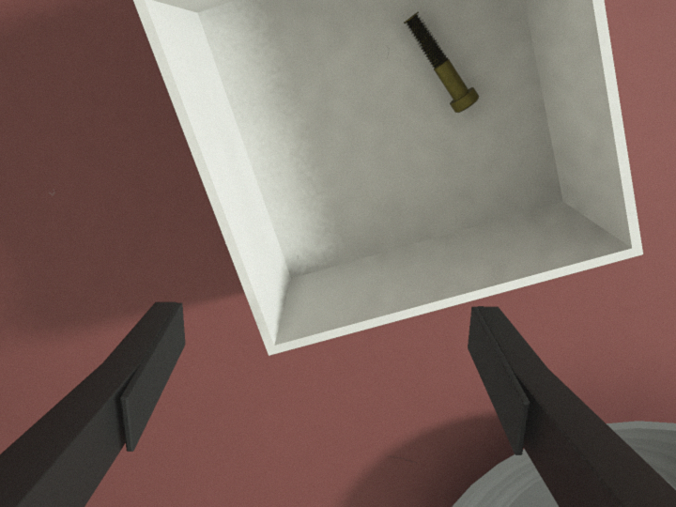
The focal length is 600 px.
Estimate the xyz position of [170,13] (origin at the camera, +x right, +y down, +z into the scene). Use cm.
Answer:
(-4.6, -6.6, 16.3)

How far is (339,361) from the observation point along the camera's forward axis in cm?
23.8

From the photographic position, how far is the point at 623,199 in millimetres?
158

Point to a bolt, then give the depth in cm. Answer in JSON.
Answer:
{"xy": [442, 66], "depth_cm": 19.2}

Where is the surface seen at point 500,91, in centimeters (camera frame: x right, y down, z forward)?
(5.5, -5.5, 20.2)

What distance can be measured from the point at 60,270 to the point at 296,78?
116 millimetres

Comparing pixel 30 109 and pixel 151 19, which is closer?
pixel 151 19

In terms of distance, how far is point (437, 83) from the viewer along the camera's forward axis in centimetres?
20.1

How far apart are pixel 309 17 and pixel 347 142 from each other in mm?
43

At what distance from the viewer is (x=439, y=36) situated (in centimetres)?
19.7

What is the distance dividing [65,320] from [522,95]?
0.625 ft

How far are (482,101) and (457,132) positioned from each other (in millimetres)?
13

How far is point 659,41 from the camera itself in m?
0.199

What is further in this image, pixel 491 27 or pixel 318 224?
pixel 318 224

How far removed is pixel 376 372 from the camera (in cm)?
24.0

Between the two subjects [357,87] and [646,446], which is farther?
[646,446]

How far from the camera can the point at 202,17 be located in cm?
19.6

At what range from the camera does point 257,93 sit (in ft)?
0.667

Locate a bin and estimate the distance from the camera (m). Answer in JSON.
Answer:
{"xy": [388, 156], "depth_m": 0.209}
